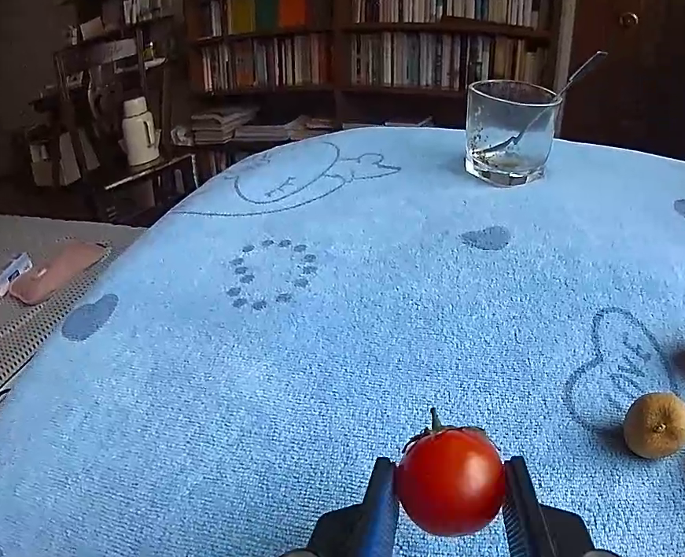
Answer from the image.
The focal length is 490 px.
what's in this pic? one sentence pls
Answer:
A gripper is holding a red tomato over a blue cloth-covered surface, with a glass holding a spoon farther back and bookshelves behind.
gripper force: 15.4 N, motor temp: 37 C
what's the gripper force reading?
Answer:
15.4 N
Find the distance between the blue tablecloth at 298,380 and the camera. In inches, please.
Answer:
7.7
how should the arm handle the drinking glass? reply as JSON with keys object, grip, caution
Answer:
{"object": "clear glass with a spoon in it", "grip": "gentle, even grip on the sides, kept upright", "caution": "glass can break and the spoon sticks out past the rim, so move slowly and leave clearance"}
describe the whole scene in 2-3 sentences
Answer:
Two dark gripper fingers hold a red tomato above a light blue fuzzy cloth with heart and dotted patterns. A small round tan item sits at the right, and a clear glass with a spoon in it stands toward the back. Behind are full bookshelves, a chair, a pale thermos-like jug and a dark door.
